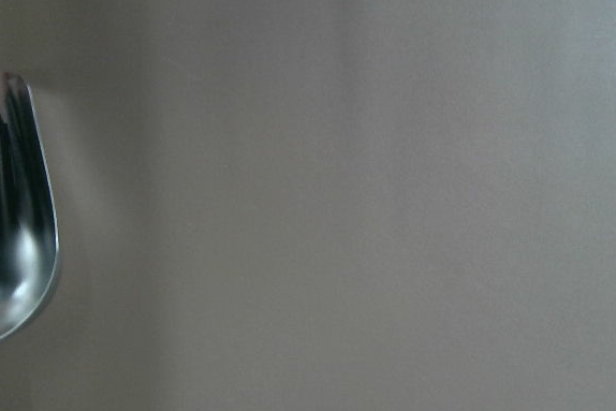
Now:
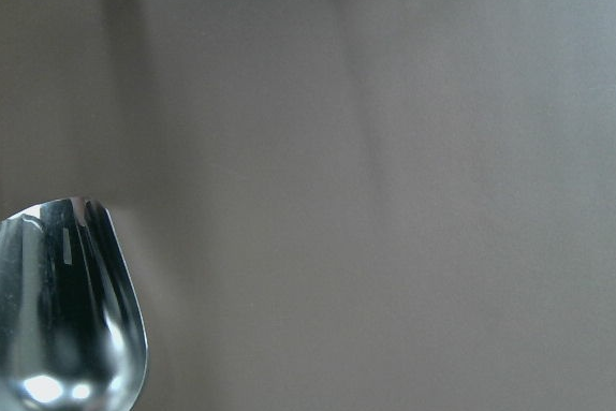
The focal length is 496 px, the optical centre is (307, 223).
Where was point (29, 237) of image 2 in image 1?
out of view
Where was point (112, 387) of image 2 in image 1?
[16, 295]
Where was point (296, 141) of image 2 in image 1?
[263, 44]
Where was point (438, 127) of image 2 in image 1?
[424, 53]
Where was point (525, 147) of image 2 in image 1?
[515, 90]
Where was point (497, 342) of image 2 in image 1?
[452, 299]
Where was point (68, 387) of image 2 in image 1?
out of view
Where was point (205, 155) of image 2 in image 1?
[155, 45]
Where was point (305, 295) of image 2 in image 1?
[251, 222]
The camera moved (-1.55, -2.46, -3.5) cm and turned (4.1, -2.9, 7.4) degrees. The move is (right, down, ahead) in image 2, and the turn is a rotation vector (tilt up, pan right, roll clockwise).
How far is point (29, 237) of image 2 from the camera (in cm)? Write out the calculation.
Same point in image 1: out of view, so can't triangulate
Estimated depth ≈ 30.9 cm
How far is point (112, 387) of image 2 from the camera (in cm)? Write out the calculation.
Same point in image 1: (16, 295)
Lens distortion: small
Corrected for the turn = (16, 295) rotated by (-4.1, 2.9, -7.4) degrees = (58, 364)
Disparity in x = 58 − 112 = -54 px
Pixels from centre = 58 − 307 = -249 px
Depth = (focal length × move right − pixels from centre × move ahead) ÷ disparity = (496 × (-1.55) − (-249) × (-3.5)) ÷ (-54) = (-768.8 − 871.5) ÷ (-54) = -1640.3 ÷ (-54) = 30.4 cm
